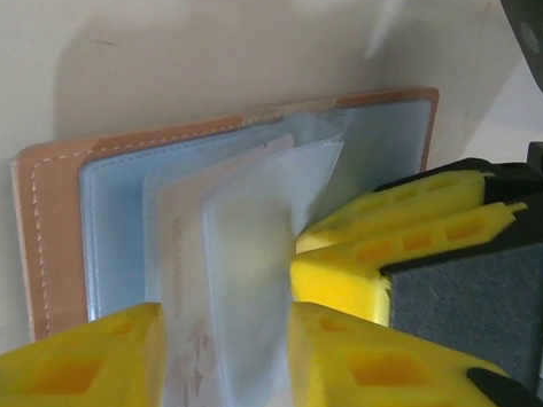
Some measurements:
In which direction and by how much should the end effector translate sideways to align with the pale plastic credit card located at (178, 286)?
left 1.2 cm

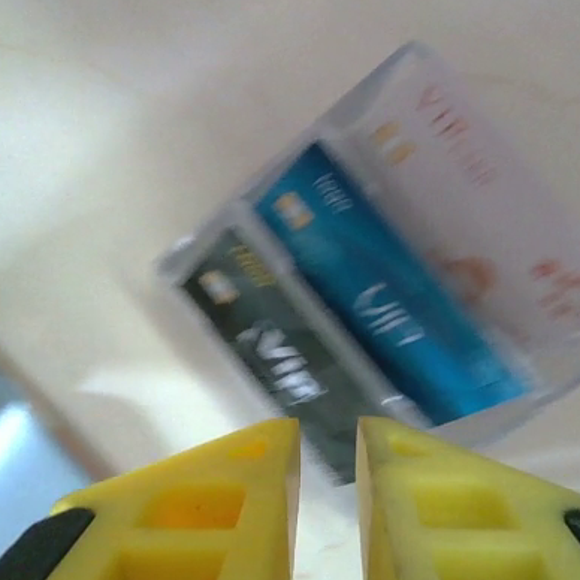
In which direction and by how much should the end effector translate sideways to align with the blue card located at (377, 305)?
right 1.5 cm

